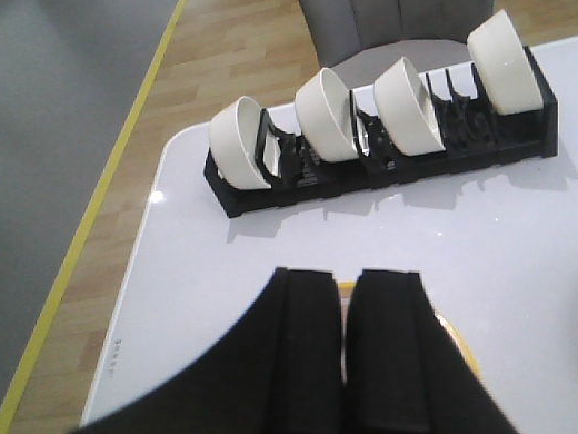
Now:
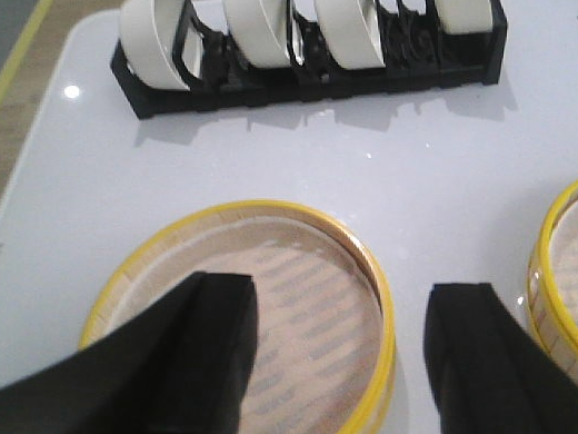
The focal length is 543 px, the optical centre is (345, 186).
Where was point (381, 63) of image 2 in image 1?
[441, 147]
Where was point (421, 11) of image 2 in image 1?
[473, 96]
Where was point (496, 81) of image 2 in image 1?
[554, 153]
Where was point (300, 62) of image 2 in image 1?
[366, 153]
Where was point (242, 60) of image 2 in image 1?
[315, 157]
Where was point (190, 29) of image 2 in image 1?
[268, 134]
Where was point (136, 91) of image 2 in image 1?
[225, 194]
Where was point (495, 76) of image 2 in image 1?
[552, 148]
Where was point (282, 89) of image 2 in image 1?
[353, 179]
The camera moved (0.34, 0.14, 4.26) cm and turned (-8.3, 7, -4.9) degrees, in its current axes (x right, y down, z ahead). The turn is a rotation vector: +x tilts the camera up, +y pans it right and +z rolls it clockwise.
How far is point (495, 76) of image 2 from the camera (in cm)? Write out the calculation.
In image 1: (552, 148)
Lens distortion: small
Without the rotation = (552, 148) rotated by (8.3, -7, 4.9) degrees = (488, 85)
Disparity in y = 85 - 76 = 9 px, too small to triangulate
Depth ≈ 59.0 cm
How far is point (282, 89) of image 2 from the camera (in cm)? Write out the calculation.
In image 1: (353, 179)
Lens distortion: small
Without the rotation = (353, 179) rotated by (8.3, -7, 4.9) degrees = (290, 97)
Disparity in x = 290 - 282 = 8 px, too small to triangulate
Depth ≈ 59.4 cm
